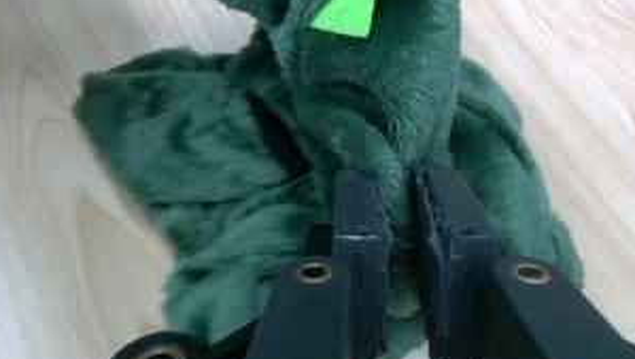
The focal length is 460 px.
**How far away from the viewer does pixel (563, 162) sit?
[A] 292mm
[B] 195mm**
B

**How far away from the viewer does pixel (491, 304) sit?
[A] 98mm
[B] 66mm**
B

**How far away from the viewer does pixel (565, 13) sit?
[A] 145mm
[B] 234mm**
B

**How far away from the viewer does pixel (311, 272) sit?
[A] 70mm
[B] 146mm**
A

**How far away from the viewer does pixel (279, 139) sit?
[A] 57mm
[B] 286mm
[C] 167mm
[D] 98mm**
C

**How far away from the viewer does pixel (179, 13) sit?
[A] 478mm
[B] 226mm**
B

